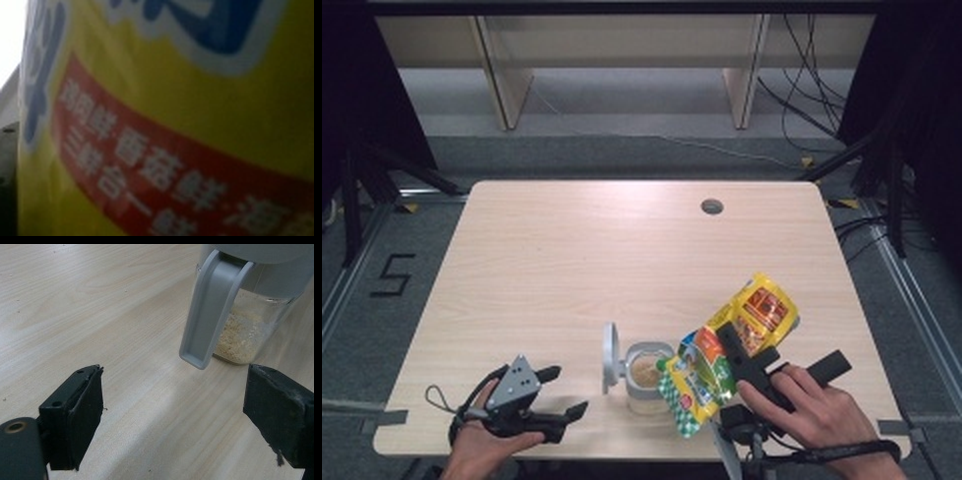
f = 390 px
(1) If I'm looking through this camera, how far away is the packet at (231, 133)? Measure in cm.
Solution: Estimated at 5.0cm.
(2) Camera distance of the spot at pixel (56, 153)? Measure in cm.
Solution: Maybe 6.4cm.
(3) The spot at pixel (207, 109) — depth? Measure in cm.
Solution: 5.0cm from the camera.
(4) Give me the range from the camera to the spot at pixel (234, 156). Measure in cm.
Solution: Approximately 5.1cm.
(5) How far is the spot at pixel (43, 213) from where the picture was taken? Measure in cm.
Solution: Close to 6.8cm.
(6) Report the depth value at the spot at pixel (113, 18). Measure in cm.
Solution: I'd say 5.5cm.
